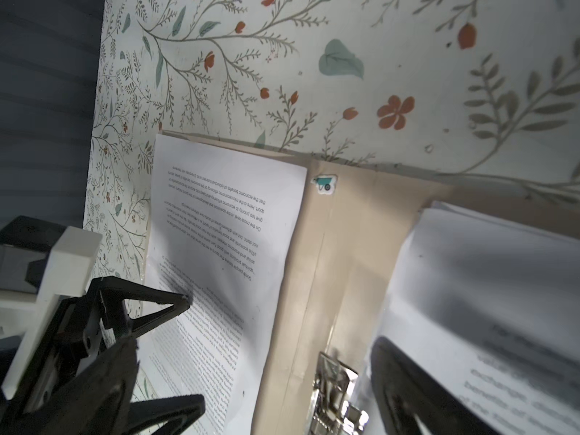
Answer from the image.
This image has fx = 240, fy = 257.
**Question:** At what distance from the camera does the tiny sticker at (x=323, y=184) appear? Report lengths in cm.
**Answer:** The tiny sticker at (x=323, y=184) sits about 15.7 centimeters away.

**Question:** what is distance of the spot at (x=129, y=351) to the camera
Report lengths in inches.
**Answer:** Depth: 3.1 inches.

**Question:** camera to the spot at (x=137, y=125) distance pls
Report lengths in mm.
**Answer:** I'd say 302 millimeters.

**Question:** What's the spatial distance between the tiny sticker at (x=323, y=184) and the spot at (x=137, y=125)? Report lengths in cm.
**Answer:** Estimated: 28.5 centimeters.

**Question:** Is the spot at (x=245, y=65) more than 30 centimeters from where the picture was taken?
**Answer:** No

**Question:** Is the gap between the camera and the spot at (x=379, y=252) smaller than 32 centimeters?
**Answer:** Yes

